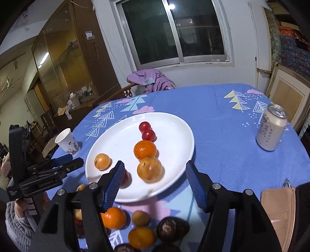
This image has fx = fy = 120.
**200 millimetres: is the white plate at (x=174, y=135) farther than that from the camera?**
Yes

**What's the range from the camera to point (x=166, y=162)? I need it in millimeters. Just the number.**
233

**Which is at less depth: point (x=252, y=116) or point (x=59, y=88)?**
point (x=252, y=116)

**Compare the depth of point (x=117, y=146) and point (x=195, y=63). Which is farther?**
point (x=195, y=63)

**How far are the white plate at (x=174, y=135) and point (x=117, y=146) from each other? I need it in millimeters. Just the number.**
154

